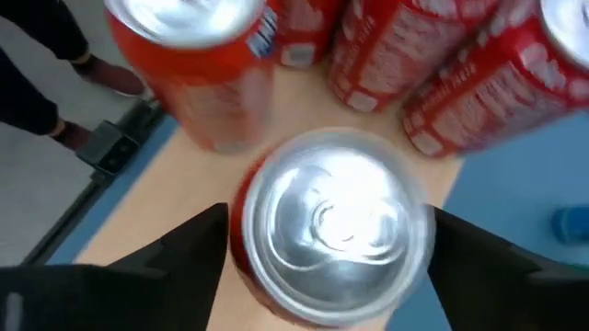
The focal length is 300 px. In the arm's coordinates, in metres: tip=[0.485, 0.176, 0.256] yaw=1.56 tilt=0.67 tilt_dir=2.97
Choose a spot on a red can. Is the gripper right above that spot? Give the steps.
Red can: pixel (201, 59)
Going straight down, the gripper lands at: (326, 219)
Error right in the picture ≈ -0.046 m
Error up in the picture ≈ 0.052 m
Picture right, in the arm's axes = (cos(yaw), sin(yaw)) = (cos(1.56), sin(1.56)) = (0.011, 1.000)
Picture up, in the arm's axes = (-sin(yaw), cos(yaw)) = (-1.000, 0.011)
Move = error right * picture right + error up * picture up = -0.046 * (0.011, 1.000) + 0.052 * (-1.000, 0.011) = (-0.053, -0.045) m
Goal = tip + move = (0.485, 0.176) + (-0.053, -0.045) = (0.432, 0.131) m
Distance to move = sqrt((-0.053)^2 + (-0.045)^2) = 0.070 m
Lined up (within 0.02 m)? 0.070 >= 0.02, so no
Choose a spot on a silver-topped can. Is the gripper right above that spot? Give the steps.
Silver-topped can: pixel (332, 223)
Going straight down, the gripper lands at: (326, 219)
Error right in the picture ≈ -0.004 m
Error up in the picture ≈ -0.005 m
Picture right, in the arm's axes = (cos(yaw), sin(yaw)) = (cos(1.56), sin(1.56)) = (0.011, 1.000)
Picture up, in the arm's axes = (-sin(yaw), cos(yaw)) = (-1.000, 0.011)
Move = error right * picture right + error up * picture up = -0.004 * (0.011, 1.000) + (-0.005) * (-1.000, 0.011) = (0.005, -0.004) m
Goal = tip + move = (0.485, 0.176) + (0.005, -0.004) = (0.490, 0.172) m
Distance to move = sqrt(0.005^2 + (-0.004)^2) = 0.006 m
Lined up (within 0.02 m)? 0.006 < 0.02, so yes
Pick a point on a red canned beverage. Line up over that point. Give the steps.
Red canned beverage: pixel (512, 85)
Going straight down, the gripper lands at: (326, 219)
Error right in the picture ≈ 0.084 m
Error up in the picture ≈ 0.059 m
Picture right, in the arm's axes = (cos(yaw), sin(yaw)) = (cos(1.56), sin(1.56)) = (0.011, 1.000)
Picture up, in the arm's axes = (-sin(yaw), cos(yaw)) = (-1.000, 0.011)
Move = error right * picture right + error up * picture up = 0.084 * (0.011, 1.000) + 0.059 * (-1.000, 0.011) = (-0.058, 0.085) m
Goal = tip + move = (0.485, 0.176) + (-0.058, 0.085) = (0.427, 0.261) m
Distance to move = sqrt((-0.058)^2 + 0.085^2) = 0.103 m
Lined up before the move (within 0.02 m)? 0.103 >= 0.02, so no
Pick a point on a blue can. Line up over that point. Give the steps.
Blue can: pixel (569, 217)
Going straight down, the gripper lands at: (326, 219)
Error right in the picture ≈ 0.362 m
Error up in the picture ≈ 0.038 m
Picture right, in the arm's axes = (cos(yaw), sin(yaw)) = (cos(1.56), sin(1.56)) = (0.011, 1.000)
Picture up, in the arm's axes = (-sin(yaw), cos(yaw)) = (-1.000, 0.011)
Move = error right * picture right + error up * picture up = 0.362 * (0.011, 1.000) + 0.038 * (-1.000, 0.011) = (-0.034, 0.362) m
Goal = tip + move = (0.485, 0.176) + (-0.034, 0.362) = (0.451, 0.538) m
Distance to move = sqrt((-0.034)^2 + 0.362^2) = 0.364 m
Lined up before the move (within 0.02 m)? 0.364 >= 0.02, so no
